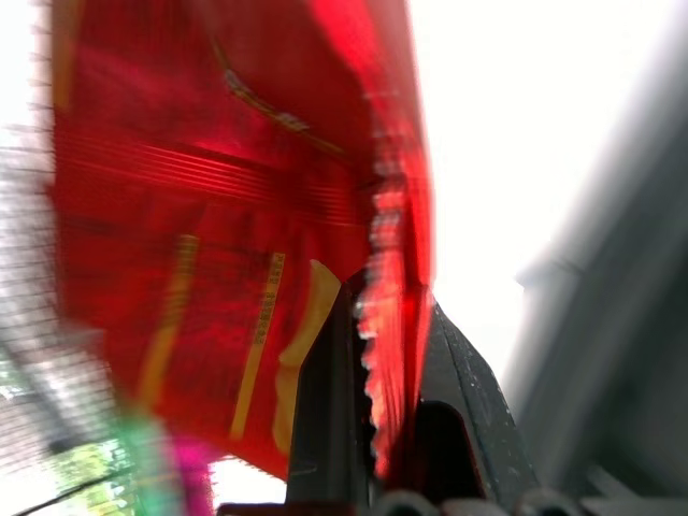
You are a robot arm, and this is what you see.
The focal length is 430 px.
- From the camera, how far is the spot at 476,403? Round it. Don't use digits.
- Six centimetres
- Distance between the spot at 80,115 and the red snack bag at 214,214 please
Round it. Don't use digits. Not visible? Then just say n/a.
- Four centimetres
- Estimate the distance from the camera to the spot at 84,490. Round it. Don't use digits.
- Sixteen centimetres
